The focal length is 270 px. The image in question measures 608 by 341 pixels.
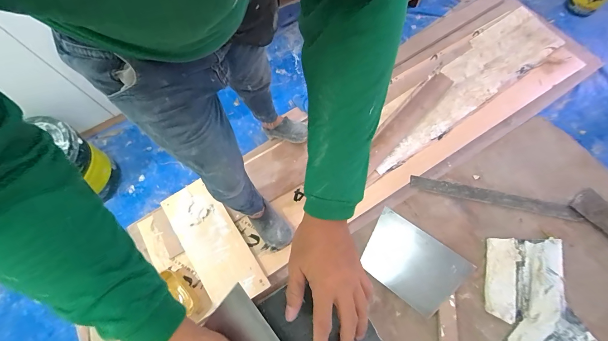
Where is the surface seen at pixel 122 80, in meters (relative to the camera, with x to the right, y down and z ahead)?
(-0.275, -0.136, 0.400)

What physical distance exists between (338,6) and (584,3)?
2.352 metres

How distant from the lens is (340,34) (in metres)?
0.249

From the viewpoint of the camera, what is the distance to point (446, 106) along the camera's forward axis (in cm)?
135.3

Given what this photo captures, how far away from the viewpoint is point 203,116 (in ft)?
1.741

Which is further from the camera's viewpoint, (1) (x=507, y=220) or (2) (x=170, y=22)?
(1) (x=507, y=220)

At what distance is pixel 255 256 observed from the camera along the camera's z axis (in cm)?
106.3

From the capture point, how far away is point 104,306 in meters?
0.249

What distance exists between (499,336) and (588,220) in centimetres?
23.2

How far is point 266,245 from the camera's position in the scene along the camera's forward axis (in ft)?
3.595

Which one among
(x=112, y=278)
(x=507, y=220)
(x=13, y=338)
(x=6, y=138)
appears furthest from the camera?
(x=13, y=338)

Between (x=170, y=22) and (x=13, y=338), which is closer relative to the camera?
(x=170, y=22)

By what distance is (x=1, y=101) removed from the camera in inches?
8.95

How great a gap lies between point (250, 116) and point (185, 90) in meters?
0.909

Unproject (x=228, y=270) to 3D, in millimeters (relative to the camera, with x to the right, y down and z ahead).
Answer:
(-290, 386, 1019)

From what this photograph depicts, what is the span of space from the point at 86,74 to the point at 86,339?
1180mm

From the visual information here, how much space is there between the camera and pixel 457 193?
427 mm

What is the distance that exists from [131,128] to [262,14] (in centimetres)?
118.3

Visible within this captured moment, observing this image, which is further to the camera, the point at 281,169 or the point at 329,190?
the point at 281,169

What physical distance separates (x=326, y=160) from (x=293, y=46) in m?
1.464

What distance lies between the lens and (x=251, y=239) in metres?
1.098

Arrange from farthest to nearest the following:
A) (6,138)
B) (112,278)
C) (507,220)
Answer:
(507,220), (112,278), (6,138)

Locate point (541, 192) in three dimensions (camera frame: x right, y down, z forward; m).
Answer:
(0.371, 0.035, 0.415)
